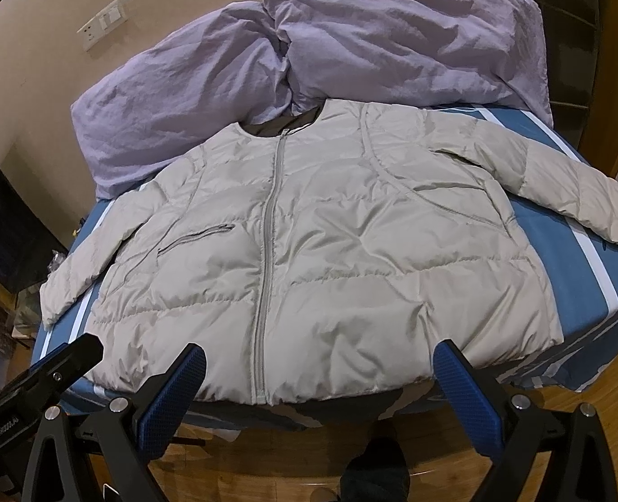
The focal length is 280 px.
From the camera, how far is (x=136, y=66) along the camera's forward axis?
0.432 m

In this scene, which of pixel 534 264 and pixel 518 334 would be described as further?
pixel 534 264

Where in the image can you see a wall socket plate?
(100, 23)

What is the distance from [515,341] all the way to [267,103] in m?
0.584

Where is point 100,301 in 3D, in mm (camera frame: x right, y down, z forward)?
(-287, 65, 298)

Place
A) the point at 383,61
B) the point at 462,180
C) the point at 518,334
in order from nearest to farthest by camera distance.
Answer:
the point at 518,334, the point at 462,180, the point at 383,61

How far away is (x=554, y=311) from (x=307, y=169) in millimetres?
341

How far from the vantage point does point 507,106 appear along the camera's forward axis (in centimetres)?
48.4

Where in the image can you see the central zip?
(267,261)

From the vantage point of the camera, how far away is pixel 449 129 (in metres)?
0.381

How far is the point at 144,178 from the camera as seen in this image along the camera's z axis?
56.2 centimetres

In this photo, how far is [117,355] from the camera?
0.221 meters

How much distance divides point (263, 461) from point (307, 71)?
1137mm

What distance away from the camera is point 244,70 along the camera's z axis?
0.492m

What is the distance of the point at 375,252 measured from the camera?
0.852ft

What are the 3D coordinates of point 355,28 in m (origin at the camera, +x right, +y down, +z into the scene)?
(0.080, -0.415, 0.389)

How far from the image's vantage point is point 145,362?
0.215 metres

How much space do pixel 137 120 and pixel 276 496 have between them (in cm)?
117.5

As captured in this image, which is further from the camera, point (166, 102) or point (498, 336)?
point (166, 102)
